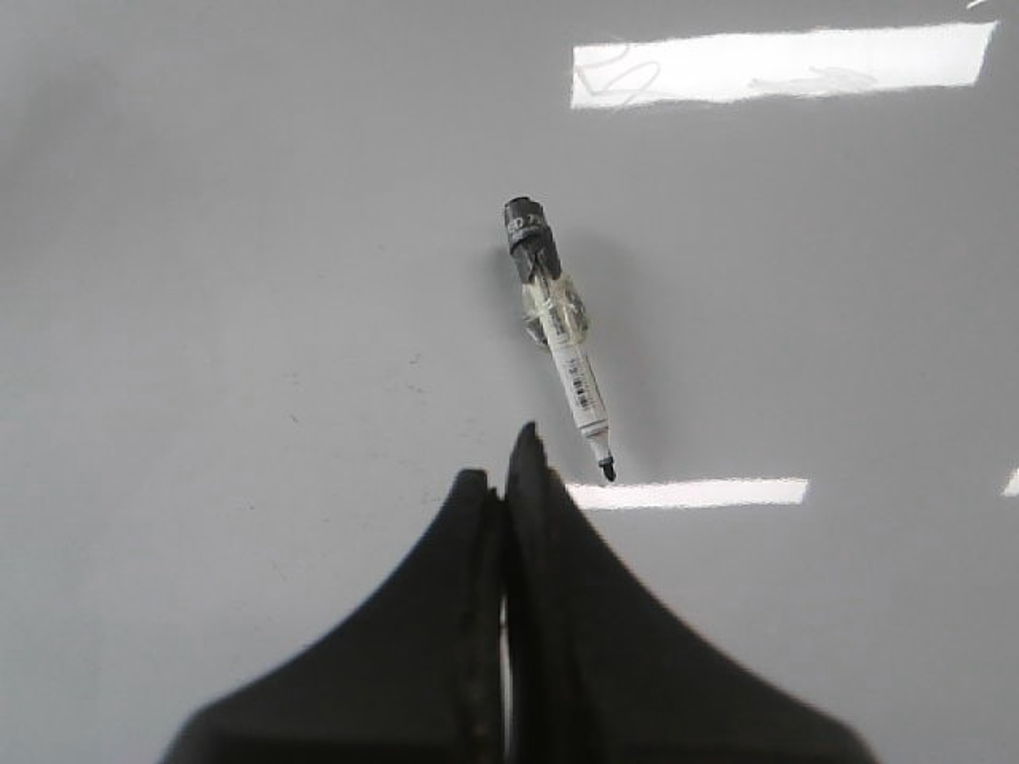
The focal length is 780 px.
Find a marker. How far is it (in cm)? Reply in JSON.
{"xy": [558, 325], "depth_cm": 36.0}
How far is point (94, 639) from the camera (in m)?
0.353
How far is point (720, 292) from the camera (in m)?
0.387
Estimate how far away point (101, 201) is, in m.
0.401
